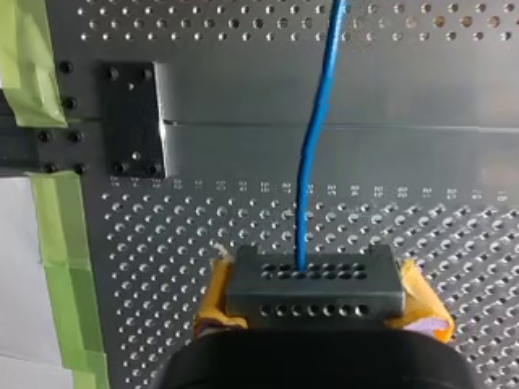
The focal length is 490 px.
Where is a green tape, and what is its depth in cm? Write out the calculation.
Position in the image: (41, 93)
Endpoints: (1, 68), (52, 59)
Size in pixels = √((52 - 1)² + (68 - 59)²) = 52 px
Actual size ≈ 4.7 cm
Depth = focal length · actual size / size in pixels = 490 · 4.7 / 52 = 44.3 cm
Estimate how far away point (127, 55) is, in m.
0.412
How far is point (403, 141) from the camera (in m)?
0.402
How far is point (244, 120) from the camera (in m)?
0.415
